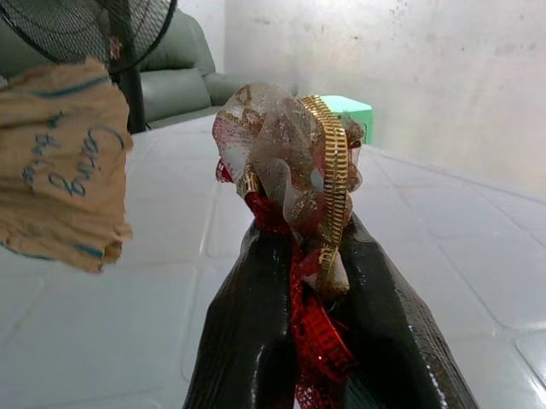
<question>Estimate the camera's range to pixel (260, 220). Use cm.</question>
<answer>about 7.5 cm</answer>
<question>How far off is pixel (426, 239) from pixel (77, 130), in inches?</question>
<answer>about 12.0 in</answer>
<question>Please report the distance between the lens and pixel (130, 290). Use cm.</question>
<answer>about 24.7 cm</answer>
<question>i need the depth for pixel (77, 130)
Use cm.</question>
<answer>about 18.4 cm</answer>
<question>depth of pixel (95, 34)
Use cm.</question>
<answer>about 67.1 cm</answer>
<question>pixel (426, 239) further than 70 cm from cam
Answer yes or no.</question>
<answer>no</answer>
